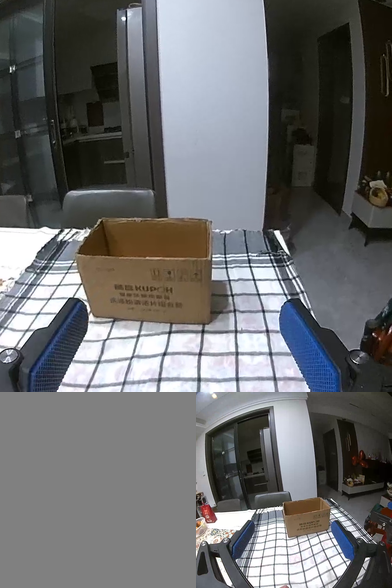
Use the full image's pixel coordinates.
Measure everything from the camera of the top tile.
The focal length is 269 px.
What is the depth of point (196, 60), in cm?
125.1
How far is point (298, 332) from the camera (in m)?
0.099
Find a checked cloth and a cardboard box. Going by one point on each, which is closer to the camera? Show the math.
Checked cloth: pixel (180, 381), depth ≈ 36.3 cm
Cardboard box: pixel (148, 287), depth ≈ 44.2 cm
Comparison: 36.3 < 44.2
Closer to the camera: checked cloth
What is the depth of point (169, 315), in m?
0.469
